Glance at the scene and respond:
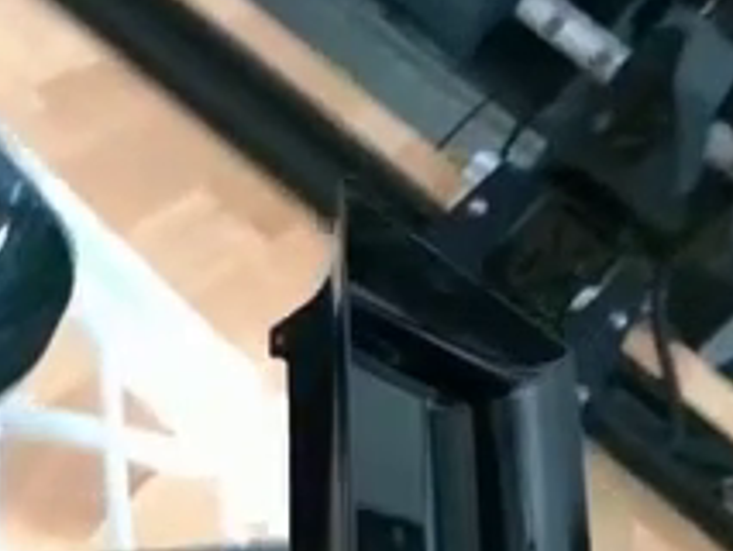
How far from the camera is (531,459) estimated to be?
14.6 cm

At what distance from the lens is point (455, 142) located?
792mm

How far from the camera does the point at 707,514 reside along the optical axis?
601 millimetres

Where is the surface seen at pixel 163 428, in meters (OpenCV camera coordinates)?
(-0.041, 0.031, 0.220)

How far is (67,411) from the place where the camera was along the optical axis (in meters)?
0.209

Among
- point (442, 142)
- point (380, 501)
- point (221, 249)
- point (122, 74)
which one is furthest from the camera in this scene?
point (442, 142)

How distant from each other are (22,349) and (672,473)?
488mm

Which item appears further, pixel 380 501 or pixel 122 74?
pixel 122 74

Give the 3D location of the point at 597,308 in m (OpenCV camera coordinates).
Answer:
(0.120, 0.019, 0.617)

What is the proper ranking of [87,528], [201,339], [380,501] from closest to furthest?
[380,501] < [201,339] < [87,528]

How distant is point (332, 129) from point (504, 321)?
544 mm

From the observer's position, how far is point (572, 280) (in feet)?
1.988

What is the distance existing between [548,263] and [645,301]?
0.062 metres

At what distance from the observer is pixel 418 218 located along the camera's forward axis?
2.155 ft

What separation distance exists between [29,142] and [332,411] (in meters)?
0.442

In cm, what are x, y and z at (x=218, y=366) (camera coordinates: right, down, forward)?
(-3.1, 1.9, 23.1)

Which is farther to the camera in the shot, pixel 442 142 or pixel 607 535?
pixel 442 142

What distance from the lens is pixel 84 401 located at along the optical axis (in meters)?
0.213

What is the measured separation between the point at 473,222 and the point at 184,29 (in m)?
0.205

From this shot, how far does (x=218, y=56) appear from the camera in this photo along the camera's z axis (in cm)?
67.9

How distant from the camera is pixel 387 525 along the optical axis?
130 mm

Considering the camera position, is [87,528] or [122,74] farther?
[122,74]

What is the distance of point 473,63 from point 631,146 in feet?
0.219
